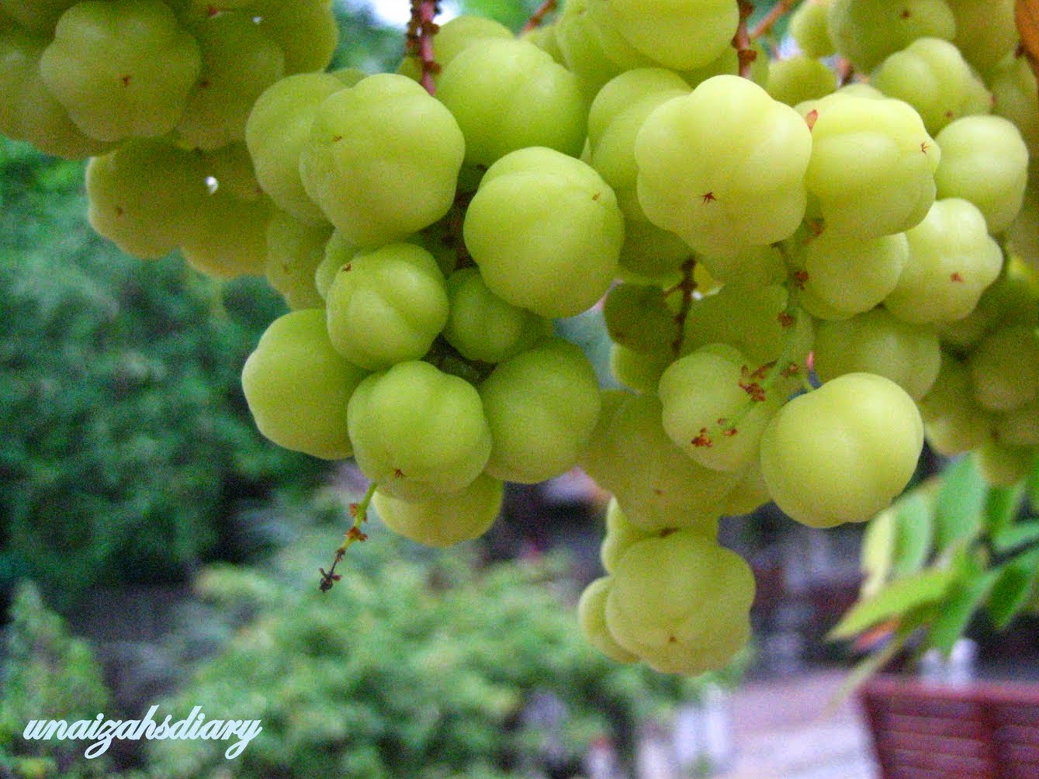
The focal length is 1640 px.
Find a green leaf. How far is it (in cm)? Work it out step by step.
Position in the image: (894, 602)
Endpoints: (829, 634), (953, 573)
Size in the image = √((953 − 829)² + (634 − 573)²) = 138 px
Physical size ≈ 3.3 cm
Depth = focal length × physical size ÷ size in the image = 1640 × 3.3 ÷ 138 = 39.2 cm
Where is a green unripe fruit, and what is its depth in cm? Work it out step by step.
Position in the image: (724, 166)
Endpoints: (635, 150), (801, 180)
Size in the image = √((801 − 635)² + (180 − 150)²) = 169 px
Physical size ≈ 2.0 cm
Depth = focal length × physical size ÷ size in the image = 1640 × 2.0 ÷ 169 = 19.4 cm
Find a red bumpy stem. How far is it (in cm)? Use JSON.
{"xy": [426, 3], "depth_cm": 22.2}
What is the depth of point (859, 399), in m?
0.20
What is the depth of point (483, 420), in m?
0.21
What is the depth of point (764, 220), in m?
0.20
